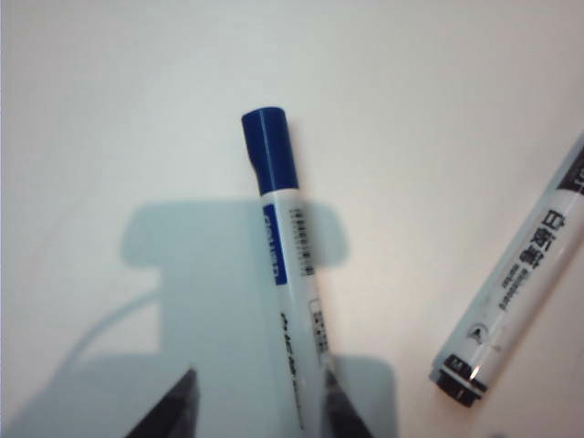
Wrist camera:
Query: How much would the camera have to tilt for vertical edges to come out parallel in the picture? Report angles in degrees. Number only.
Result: 82
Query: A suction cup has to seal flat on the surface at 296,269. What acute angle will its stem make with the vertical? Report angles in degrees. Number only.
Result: 15
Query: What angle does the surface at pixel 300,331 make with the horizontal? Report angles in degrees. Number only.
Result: 16
